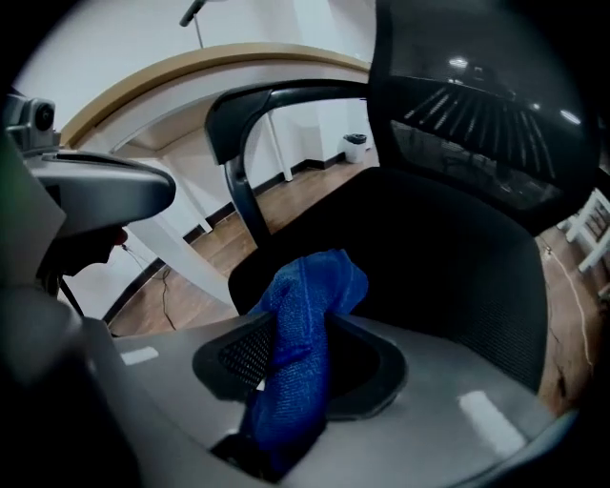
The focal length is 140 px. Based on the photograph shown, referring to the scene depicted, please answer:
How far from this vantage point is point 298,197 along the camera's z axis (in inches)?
47.02

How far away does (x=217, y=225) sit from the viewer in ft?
3.801

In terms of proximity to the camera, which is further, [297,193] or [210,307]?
[297,193]

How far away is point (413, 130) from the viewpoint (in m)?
0.211

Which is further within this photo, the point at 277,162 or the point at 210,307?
the point at 277,162

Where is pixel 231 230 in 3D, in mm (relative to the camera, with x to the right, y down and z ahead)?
(-569, -94, 1072)

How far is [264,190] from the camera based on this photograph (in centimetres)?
137.3

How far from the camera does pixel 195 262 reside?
0.938 feet

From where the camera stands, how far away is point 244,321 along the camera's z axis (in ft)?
0.247

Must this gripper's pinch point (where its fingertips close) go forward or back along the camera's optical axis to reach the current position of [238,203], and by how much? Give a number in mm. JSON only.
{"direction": "forward", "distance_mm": 79}

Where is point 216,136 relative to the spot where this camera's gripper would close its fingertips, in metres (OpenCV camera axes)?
(-0.088, -0.169, 0.018)

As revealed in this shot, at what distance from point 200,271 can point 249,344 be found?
32.0 cm

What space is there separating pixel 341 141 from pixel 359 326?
1.828m

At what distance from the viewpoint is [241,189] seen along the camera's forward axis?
0.177 m

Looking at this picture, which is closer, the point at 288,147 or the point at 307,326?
the point at 307,326

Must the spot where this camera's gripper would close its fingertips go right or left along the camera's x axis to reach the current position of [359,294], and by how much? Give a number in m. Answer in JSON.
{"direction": "right", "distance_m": 0.058}

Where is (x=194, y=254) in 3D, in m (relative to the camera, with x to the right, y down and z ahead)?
(-0.261, 0.029, 0.301)

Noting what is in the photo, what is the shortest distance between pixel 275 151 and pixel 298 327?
4.897ft

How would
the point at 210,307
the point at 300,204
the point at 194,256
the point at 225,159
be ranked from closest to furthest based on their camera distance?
the point at 225,159
the point at 194,256
the point at 210,307
the point at 300,204

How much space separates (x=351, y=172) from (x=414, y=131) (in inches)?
50.76

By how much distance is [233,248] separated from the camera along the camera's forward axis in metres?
0.936

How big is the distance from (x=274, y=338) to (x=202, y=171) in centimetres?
127.8

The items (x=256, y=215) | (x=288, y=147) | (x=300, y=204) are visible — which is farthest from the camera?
(x=288, y=147)

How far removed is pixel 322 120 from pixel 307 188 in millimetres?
688

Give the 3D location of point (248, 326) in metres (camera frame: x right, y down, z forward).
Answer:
(-0.030, 0.047, 0.070)

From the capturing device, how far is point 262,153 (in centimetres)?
117.2

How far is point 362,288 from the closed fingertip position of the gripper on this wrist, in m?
0.065
